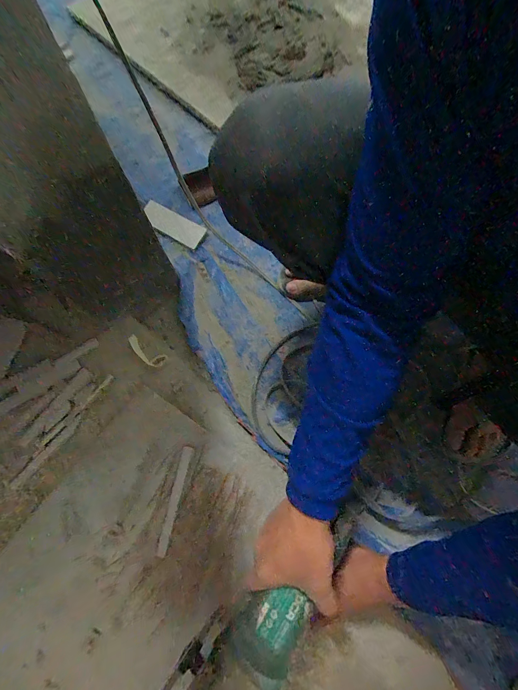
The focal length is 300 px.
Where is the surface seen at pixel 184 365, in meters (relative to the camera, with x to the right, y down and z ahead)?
(-0.138, 0.038, 0.549)

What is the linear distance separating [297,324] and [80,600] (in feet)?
1.78

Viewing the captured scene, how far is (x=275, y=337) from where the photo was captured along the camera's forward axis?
0.59 metres

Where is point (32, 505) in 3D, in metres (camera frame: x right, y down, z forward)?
(-0.343, 0.244, 0.452)

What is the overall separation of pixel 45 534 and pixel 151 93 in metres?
0.93

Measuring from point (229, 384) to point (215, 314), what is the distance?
0.14 metres

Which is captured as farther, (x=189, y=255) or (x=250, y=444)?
(x=189, y=255)

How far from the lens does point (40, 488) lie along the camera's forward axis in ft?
1.51

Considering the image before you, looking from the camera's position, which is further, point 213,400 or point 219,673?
point 213,400

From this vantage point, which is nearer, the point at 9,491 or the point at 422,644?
the point at 422,644

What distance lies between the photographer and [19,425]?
484mm

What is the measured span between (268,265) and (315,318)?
15.3cm

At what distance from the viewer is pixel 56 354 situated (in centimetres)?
50.8

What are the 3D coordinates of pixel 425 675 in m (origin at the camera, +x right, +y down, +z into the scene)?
(0.227, 0.452, 0.407)

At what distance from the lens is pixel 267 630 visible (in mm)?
310

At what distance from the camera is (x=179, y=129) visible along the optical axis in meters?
0.69

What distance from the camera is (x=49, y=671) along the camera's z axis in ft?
1.29

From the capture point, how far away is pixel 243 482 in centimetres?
45.5

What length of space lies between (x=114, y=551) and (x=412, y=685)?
446 millimetres

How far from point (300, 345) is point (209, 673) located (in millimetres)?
458

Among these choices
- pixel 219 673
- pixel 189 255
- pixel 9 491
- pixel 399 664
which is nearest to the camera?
pixel 219 673

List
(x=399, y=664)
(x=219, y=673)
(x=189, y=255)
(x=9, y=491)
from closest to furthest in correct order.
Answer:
(x=219, y=673), (x=399, y=664), (x=9, y=491), (x=189, y=255)

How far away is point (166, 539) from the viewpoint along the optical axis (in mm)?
428
